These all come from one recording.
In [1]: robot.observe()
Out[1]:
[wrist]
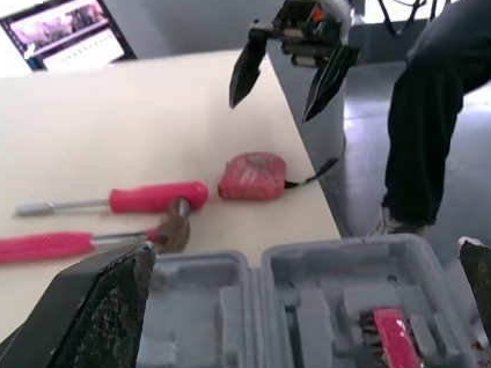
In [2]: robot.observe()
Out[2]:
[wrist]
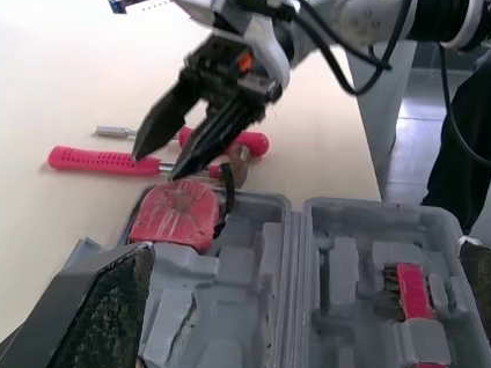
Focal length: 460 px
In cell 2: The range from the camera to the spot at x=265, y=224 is 32.9 cm.
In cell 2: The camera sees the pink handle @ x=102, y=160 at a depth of 41.9 cm.
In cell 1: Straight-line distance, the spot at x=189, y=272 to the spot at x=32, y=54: 83.5 cm.
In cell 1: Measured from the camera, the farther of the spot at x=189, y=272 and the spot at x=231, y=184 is the spot at x=231, y=184.
